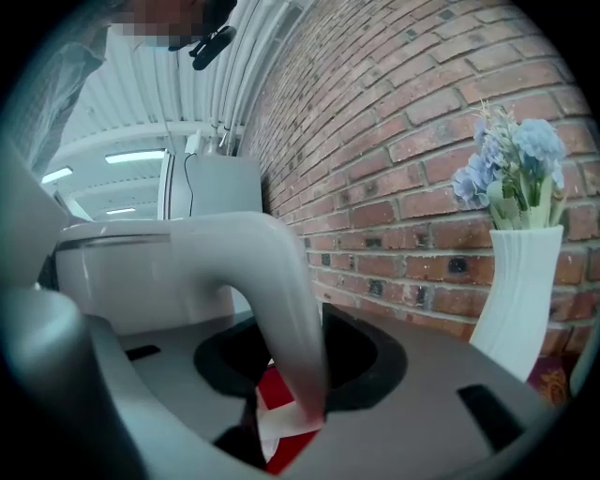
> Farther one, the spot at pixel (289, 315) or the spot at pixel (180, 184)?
spot at pixel (180, 184)
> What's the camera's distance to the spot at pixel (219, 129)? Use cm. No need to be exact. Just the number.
142
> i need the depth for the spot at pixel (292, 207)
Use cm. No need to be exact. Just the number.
61
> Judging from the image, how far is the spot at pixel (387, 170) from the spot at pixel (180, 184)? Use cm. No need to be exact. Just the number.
83
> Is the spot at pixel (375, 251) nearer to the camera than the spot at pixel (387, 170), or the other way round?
spot at pixel (387, 170)
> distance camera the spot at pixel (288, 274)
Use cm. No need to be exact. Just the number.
6
